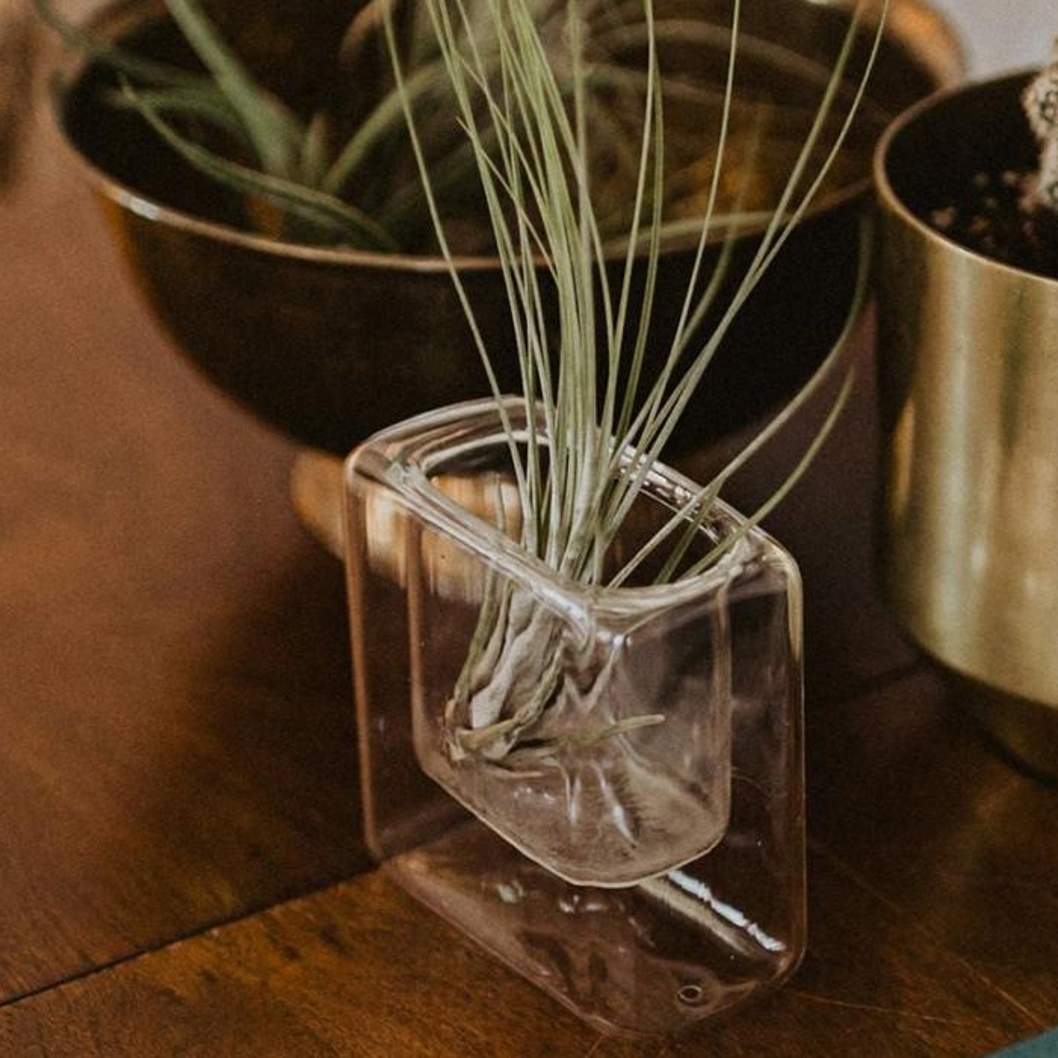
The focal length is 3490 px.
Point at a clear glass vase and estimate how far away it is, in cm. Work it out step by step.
Position in the image: (578, 732)
Edges: (404, 428), (730, 1004)
Apparent size = √((730 - 404)² + (1004 - 428)²) = 662 px
Actual size ≈ 13.0 cm
Depth = focal length × actual size / apparent size = 3490 × 13.0 / 662 = 68.5 cm
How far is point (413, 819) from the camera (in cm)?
72.5
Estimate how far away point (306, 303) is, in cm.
76.7
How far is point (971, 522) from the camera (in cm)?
71.2
